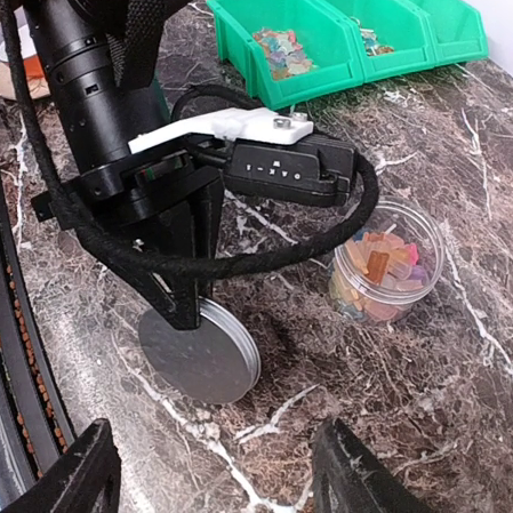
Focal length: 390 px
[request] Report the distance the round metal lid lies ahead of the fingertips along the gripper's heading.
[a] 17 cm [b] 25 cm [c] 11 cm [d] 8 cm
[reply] c
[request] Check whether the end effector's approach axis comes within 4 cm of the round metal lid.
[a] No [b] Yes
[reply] a
